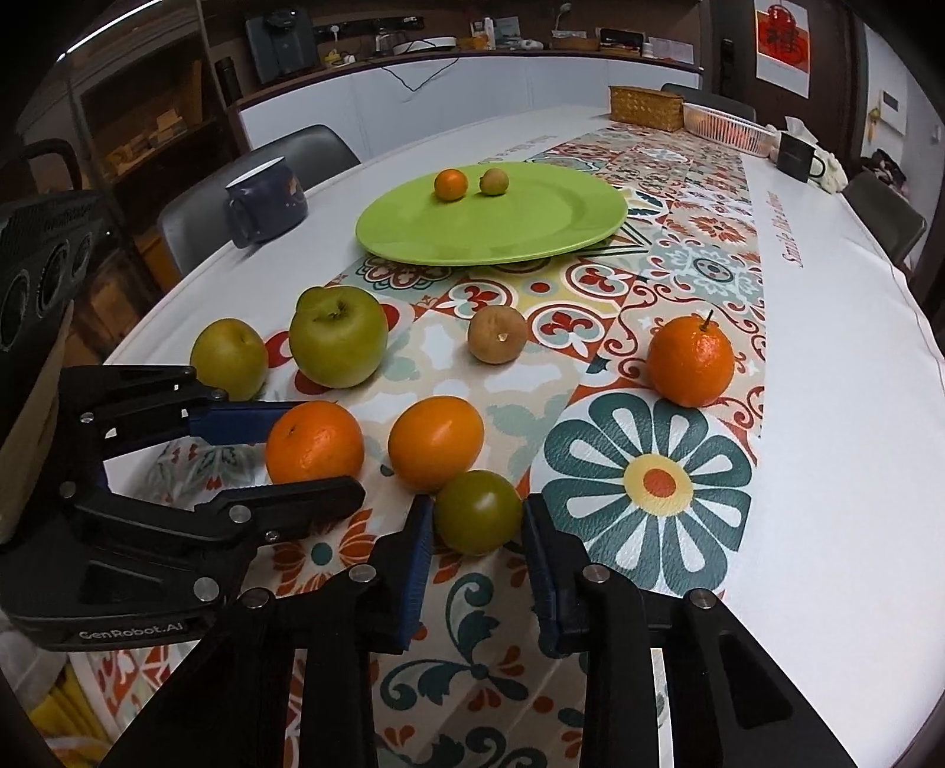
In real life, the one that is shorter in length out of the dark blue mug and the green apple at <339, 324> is the green apple.
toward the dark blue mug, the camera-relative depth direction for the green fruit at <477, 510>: farther
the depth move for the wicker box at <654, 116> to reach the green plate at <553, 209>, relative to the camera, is closer
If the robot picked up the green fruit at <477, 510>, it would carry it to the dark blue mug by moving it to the left in the frame.
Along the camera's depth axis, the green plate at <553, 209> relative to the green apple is farther.
